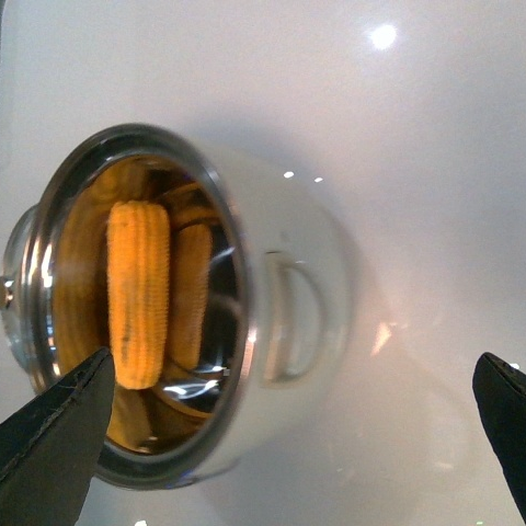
In this image, is the corn at (139, 225) narrower than 80 millimetres?
Yes.
Guess the length of the corn at (139, 225). A rough figure will do. Tell me briefly.
close to 147 millimetres
